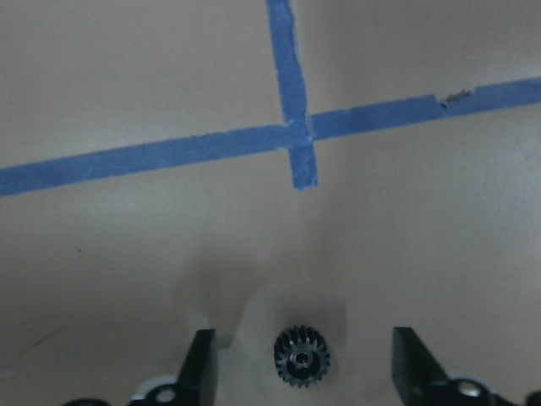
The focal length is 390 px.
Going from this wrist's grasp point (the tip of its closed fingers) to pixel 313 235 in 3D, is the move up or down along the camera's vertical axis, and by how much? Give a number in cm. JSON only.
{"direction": "up", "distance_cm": 4.5}

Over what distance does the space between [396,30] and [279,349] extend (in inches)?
5.20

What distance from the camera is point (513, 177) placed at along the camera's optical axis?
0.161m

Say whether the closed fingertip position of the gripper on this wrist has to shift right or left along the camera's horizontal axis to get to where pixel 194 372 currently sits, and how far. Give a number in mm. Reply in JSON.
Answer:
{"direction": "left", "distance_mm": 36}

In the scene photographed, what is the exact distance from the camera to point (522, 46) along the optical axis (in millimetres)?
151

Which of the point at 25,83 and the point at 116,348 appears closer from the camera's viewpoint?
the point at 25,83

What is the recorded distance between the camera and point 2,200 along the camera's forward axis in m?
0.143

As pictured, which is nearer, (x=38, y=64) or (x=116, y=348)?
(x=38, y=64)

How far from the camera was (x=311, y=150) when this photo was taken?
15.1 centimetres

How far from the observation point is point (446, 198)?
0.160 meters

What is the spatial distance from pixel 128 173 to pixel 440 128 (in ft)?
0.399

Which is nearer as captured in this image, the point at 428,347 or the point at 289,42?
the point at 289,42

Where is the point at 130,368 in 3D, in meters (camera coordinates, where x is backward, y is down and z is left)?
(-0.159, 0.067, 0.058)

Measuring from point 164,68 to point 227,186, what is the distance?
0.048m

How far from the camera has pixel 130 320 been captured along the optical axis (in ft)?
0.512

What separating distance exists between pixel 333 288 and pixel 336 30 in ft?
0.327

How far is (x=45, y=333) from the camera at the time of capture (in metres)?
0.153

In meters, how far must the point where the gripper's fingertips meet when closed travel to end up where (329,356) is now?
0.013

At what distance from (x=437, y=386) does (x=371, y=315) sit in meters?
0.054

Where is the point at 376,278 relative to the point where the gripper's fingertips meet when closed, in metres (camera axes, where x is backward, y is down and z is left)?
(-0.003, -0.027, -0.031)

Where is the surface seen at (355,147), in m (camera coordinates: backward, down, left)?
(-0.152, -0.022, -0.032)

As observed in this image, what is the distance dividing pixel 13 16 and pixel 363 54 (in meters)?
0.123

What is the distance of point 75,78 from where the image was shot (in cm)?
13.8

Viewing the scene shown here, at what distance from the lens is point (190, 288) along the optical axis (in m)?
0.156

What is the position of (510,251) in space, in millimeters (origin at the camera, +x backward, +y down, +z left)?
(-167, 20, -102)
